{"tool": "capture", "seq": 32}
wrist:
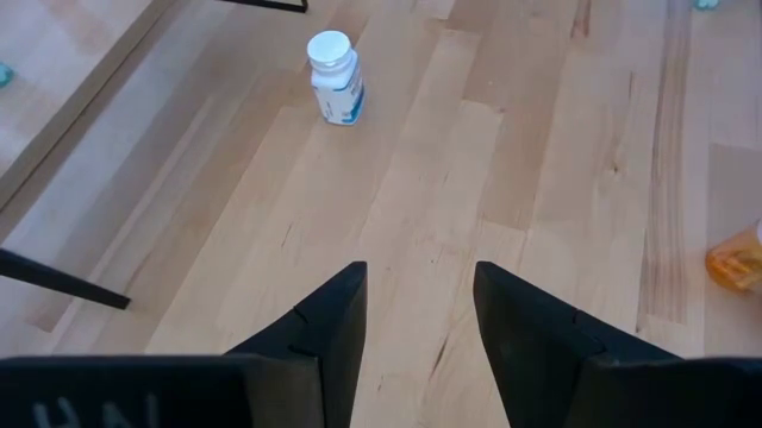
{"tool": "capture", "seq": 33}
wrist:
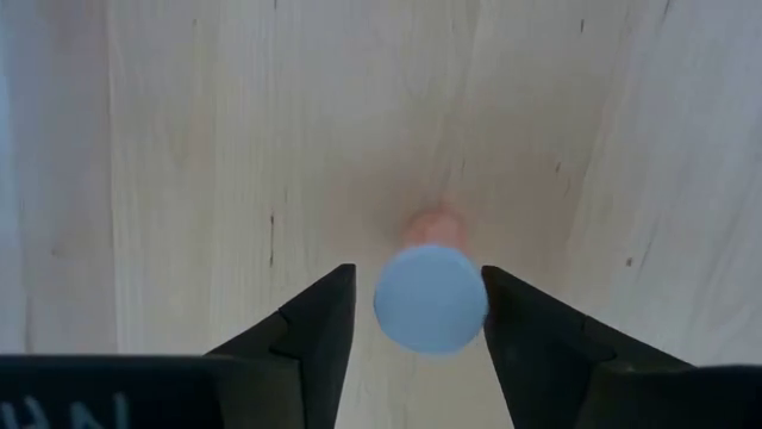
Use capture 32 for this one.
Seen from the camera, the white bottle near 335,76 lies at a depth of 351 mm.
